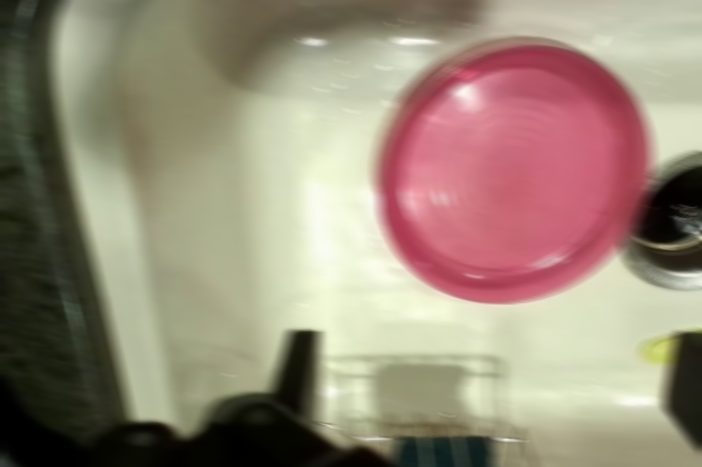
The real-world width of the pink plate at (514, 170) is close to 184 millimetres.
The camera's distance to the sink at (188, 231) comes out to 348 millimetres.
